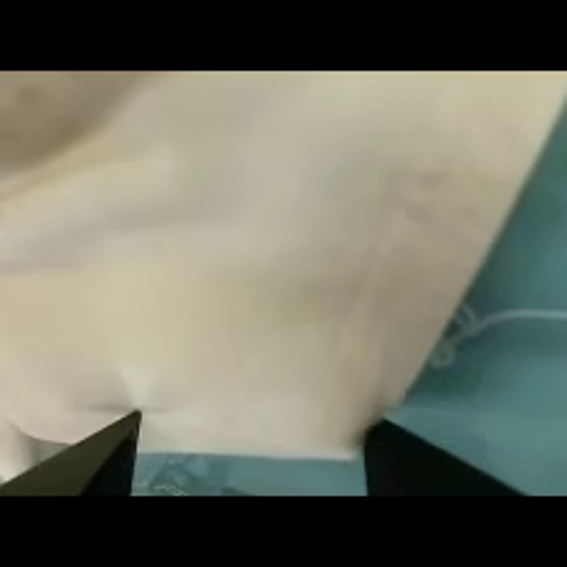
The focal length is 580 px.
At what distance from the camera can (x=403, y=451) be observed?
16.1 centimetres

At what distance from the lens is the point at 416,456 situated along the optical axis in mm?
155

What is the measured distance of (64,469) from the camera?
0.145m

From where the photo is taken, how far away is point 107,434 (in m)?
0.174

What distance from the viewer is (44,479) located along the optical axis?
0.139 m
